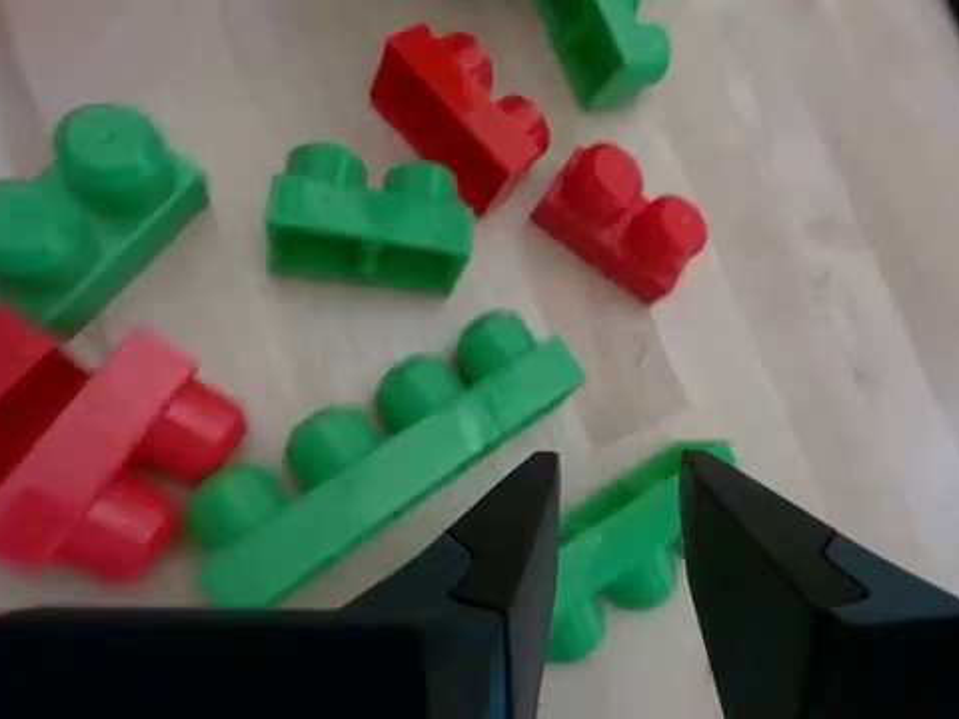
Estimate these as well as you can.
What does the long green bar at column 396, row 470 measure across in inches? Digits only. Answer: 0.8
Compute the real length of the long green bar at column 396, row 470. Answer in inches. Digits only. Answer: 5.0
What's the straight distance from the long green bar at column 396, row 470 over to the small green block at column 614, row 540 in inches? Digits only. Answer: 2.9
